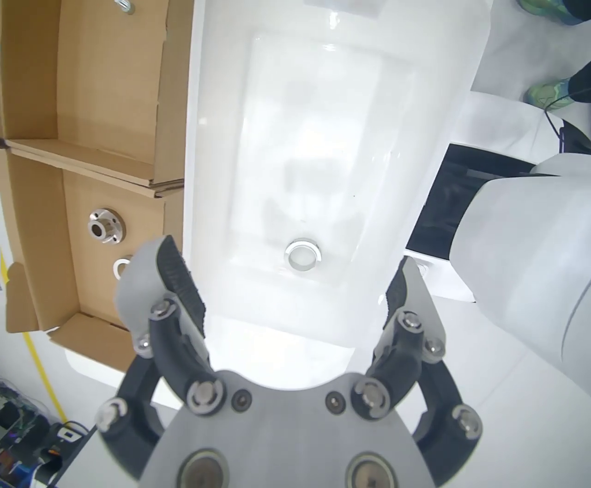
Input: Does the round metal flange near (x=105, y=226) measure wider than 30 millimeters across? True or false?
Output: true
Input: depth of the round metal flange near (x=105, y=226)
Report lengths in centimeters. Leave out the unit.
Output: 30.5
